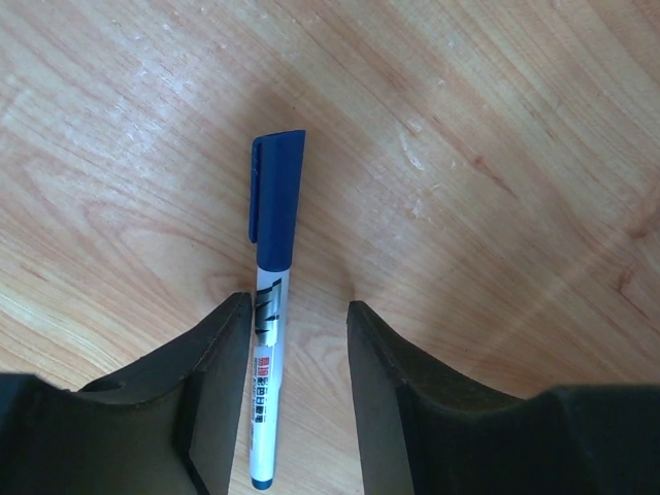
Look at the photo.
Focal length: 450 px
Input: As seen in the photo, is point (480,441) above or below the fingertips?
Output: Below.
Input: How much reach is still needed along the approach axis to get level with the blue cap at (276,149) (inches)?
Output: 0.7 inches.
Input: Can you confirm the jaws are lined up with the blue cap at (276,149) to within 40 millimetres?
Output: No.
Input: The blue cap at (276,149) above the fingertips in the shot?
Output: Yes.
